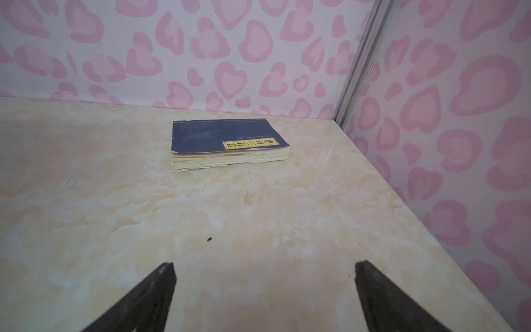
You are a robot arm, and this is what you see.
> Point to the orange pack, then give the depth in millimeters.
No orange pack in view, so I can't say.
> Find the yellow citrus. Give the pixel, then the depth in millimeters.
I don't see the yellow citrus anywhere in the frame.
